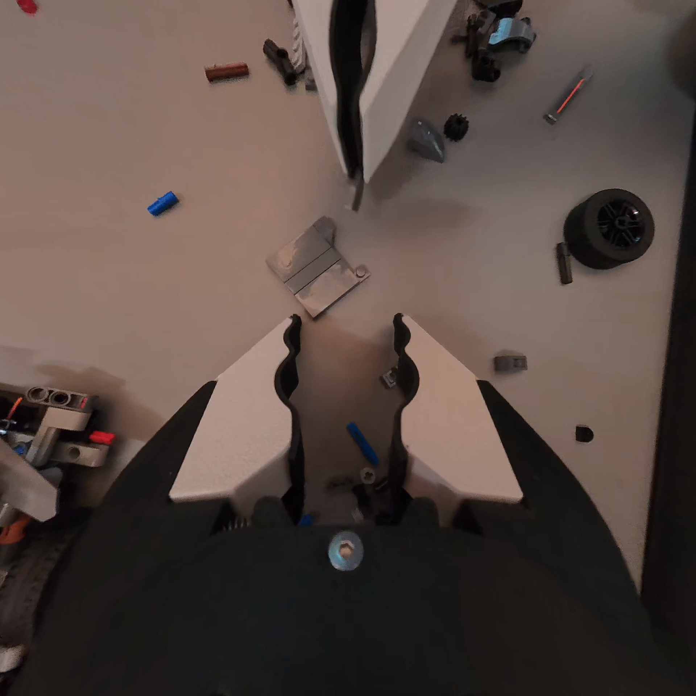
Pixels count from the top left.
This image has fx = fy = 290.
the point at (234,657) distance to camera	3.9 centimeters.
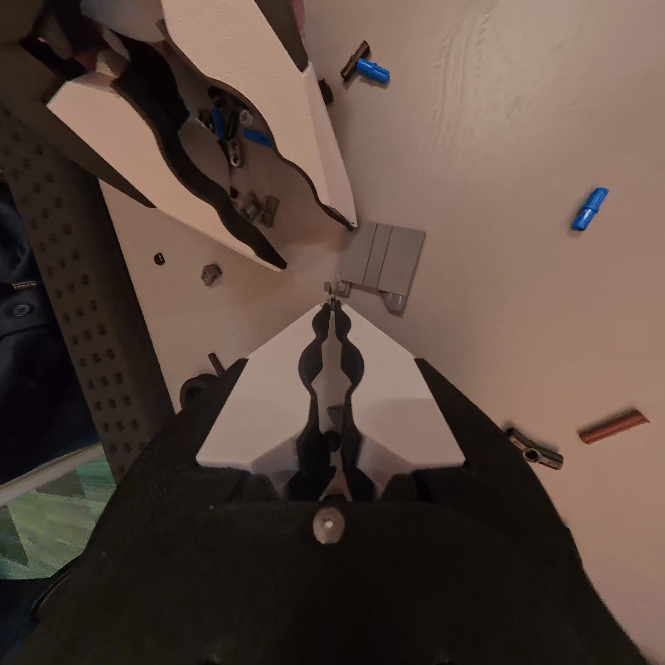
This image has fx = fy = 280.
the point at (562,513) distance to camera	13.6 centimeters.
